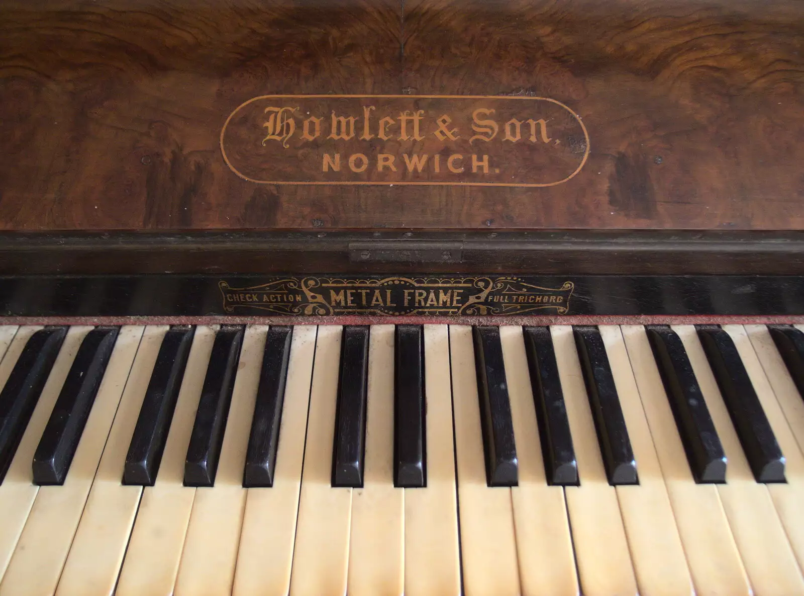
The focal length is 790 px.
In the actual world, the maker's nameplate seen at x=404, y=140 is how far from the black piano key seen at x=213, y=408? Round it. Reply in plain English. The vector from the maker's nameplate seen at x=404, y=140 to the black piano key seen at x=213, y=408 has a length of 17 centimetres.
Compute the depth of the oval gold border seen at x=410, y=182 in camera coordinates. Round it. Reply in plain English. Along the camera's viewing axis, the oval gold border seen at x=410, y=182 is 40 centimetres out.
I want to know how far the spot at x=429, y=47 is from the spot at x=738, y=262. Round it. Reply in plain English. As the crow flies, the spot at x=429, y=47 to the spot at x=738, y=262 is 20 centimetres.
